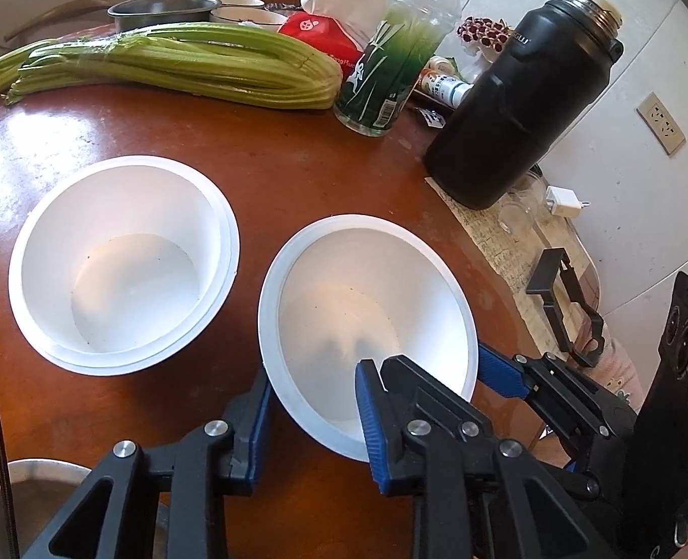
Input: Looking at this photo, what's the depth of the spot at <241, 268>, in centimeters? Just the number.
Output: 17.7
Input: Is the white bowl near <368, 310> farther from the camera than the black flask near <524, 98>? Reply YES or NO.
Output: NO
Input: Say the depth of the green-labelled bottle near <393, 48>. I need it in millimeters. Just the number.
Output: 223
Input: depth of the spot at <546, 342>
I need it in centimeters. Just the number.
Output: 27.2
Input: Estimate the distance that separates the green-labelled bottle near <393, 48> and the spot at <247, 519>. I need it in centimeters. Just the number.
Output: 36.0
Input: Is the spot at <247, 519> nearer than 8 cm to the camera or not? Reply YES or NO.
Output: NO
